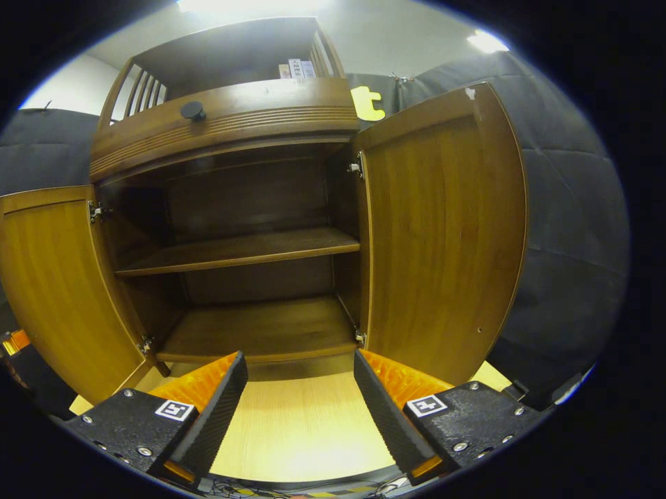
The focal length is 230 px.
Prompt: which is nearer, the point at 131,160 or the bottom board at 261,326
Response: Comparing the point at 131,160 with the bottom board at 261,326, the nearer to the camera is the point at 131,160.

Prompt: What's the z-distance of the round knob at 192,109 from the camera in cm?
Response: Seen from the camera, the round knob at 192,109 lies at a depth of 23.5 cm.

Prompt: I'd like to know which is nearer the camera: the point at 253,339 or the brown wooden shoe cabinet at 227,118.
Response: Of the point at 253,339 and the brown wooden shoe cabinet at 227,118, the lower depth value goes to the brown wooden shoe cabinet at 227,118.

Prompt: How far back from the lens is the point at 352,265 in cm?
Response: The camera's distance to the point at 352,265 comes out to 51.3 cm.

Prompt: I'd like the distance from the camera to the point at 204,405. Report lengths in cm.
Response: From the viewpoint of this photo, the point at 204,405 is 6.4 cm away.

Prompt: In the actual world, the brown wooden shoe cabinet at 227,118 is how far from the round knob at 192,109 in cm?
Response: The distance separating the brown wooden shoe cabinet at 227,118 and the round knob at 192,109 is roughly 6.5 cm.

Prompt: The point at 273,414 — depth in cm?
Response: The distance from the camera to the point at 273,414 is 34.8 cm.

